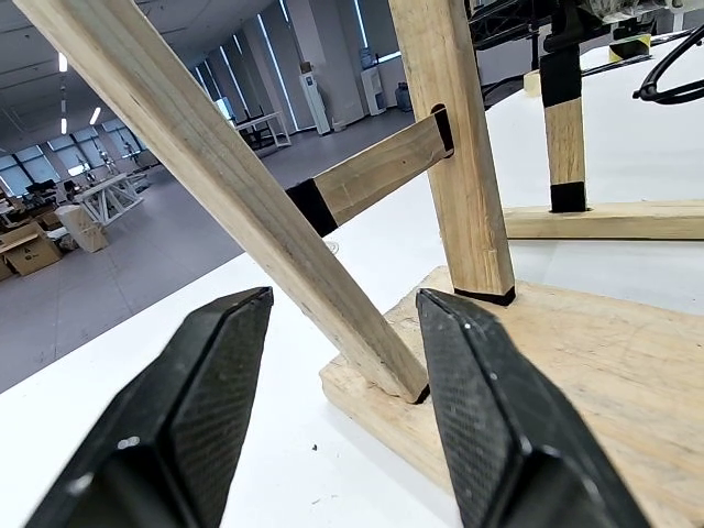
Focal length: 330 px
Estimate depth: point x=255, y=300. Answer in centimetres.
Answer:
about 8.9 centimeters
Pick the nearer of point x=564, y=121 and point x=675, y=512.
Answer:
point x=675, y=512
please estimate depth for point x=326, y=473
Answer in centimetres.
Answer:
about 18.0 centimeters
